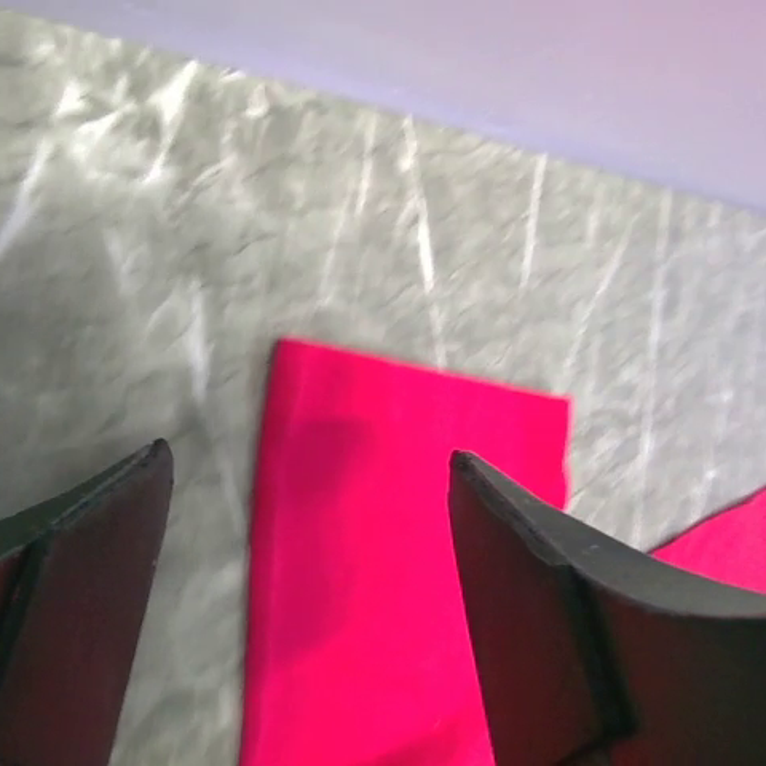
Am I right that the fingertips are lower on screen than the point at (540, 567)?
No.
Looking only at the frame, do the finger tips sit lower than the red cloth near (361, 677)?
No.
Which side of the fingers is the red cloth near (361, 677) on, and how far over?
Close to 1.6 centimetres right.
